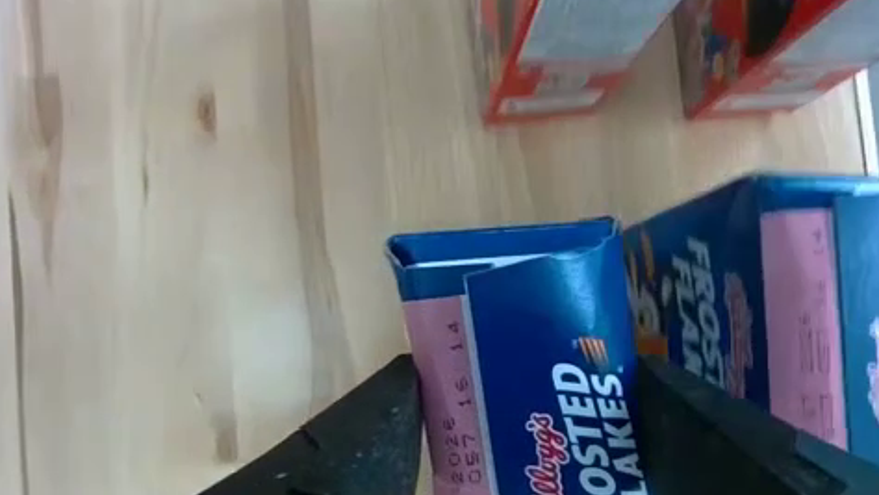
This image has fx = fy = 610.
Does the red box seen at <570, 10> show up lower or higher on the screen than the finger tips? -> Higher.
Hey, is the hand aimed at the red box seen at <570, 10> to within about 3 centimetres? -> No.
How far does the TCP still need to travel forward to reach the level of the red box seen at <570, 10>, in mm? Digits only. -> 61
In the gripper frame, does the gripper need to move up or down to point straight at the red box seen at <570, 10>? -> up
